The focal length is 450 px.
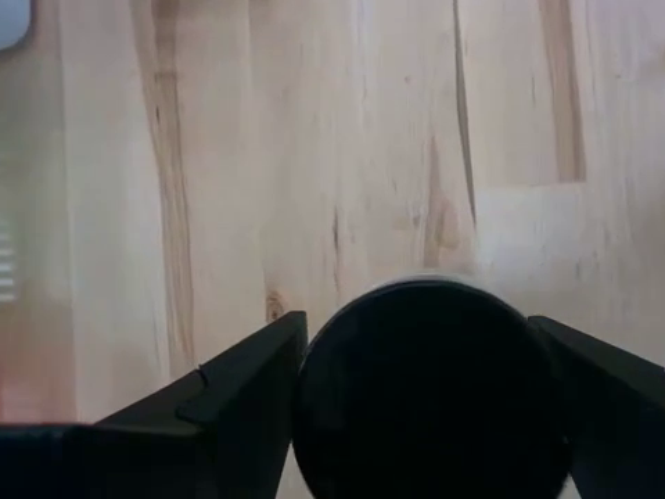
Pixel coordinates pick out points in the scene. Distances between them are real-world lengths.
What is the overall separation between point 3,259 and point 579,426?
237 millimetres

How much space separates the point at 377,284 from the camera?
0.586 ft

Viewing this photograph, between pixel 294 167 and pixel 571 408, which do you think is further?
pixel 294 167

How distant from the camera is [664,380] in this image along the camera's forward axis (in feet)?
0.217

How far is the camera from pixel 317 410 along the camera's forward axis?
2.89 inches

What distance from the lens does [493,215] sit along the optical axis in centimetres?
17.0

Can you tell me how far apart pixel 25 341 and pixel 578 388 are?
0.737 feet

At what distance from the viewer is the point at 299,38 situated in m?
0.189

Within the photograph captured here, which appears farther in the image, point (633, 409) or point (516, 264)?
point (516, 264)

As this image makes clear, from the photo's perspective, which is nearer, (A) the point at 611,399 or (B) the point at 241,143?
(A) the point at 611,399

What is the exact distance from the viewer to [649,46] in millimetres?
160

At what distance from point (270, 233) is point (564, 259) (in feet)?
0.384

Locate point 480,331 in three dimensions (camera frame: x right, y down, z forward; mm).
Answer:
(24, 13, 69)

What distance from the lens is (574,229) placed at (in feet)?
0.536

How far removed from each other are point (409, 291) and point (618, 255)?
0.428 feet

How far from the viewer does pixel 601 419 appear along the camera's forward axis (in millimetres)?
72

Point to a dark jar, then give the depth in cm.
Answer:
[428,381], 6.9 cm

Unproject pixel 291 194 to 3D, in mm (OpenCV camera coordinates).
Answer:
(-16, -22, 188)
